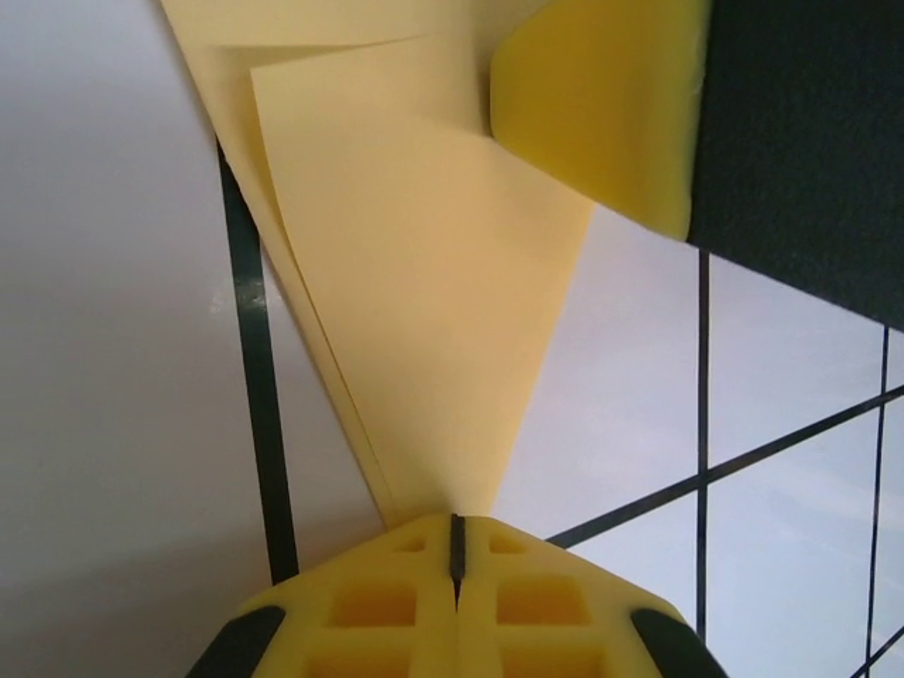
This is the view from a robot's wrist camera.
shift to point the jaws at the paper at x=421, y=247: left: 1 cm and up: 5 cm
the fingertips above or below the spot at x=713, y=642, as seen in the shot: above
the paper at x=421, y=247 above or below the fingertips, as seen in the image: above
